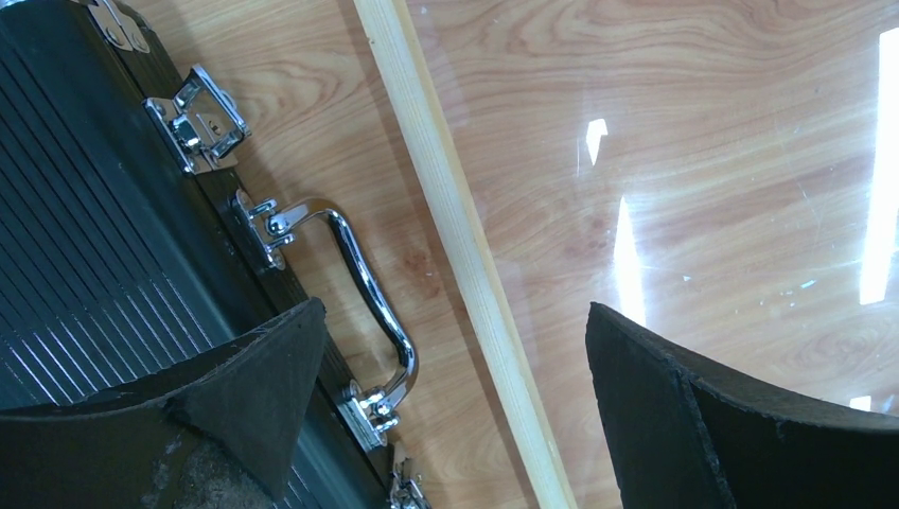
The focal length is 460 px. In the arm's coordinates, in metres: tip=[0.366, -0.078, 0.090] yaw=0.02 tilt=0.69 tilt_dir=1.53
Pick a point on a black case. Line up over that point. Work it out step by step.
Black case: pixel (136, 286)
Going straight down, the gripper lands at: (445, 262)
Offset right in the picture: about -0.105 m
Offset up in the picture: about 0.005 m (measured parallel to the ground, though from here the point appears below the landing spot)
Picture right, in the arm's axes = (cos(yaw), sin(yaw)) = (cos(0.02), sin(0.02)) = (1.000, 0.020)
Picture up, in the arm's axes = (-sin(yaw), cos(yaw)) = (-0.020, 1.000)
Move = offset right * picture right + offset up * picture up = -0.105 * (1.000, 0.020) + 0.005 * (-0.020, 1.000) = (-0.105, 0.003) m
Goal = tip + move = (0.366, -0.078) + (-0.105, 0.003) = (0.261, -0.075) m
Distance to move = sqrt((-0.105)^2 + 0.003^2) = 0.105 m
Already lined up (within 0.02 m)? 0.105 >= 0.02, so no
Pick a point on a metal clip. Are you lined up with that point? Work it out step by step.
Metal clip: pixel (204, 138)
Going straight down, the gripper lands at: (445, 262)
Offset right in the picture: about -0.088 m
Offset up in the picture: about 0.055 m
Picture right, in the arm's axes = (cos(yaw), sin(yaw)) = (cos(0.02), sin(0.02)) = (1.000, 0.020)
Picture up, in the arm's axes = (-sin(yaw), cos(yaw)) = (-0.020, 1.000)
Move = offset right * picture right + offset up * picture up = -0.088 * (1.000, 0.020) + 0.055 * (-0.020, 1.000) = (-0.089, 0.053) m
Goal = tip + move = (0.366, -0.078) + (-0.089, 0.053) = (0.277, -0.025) m
Distance to move = sqrt((-0.089)^2 + 0.053^2) = 0.104 m
Lined up (within 0.02 m)? 0.104 >= 0.02, so no
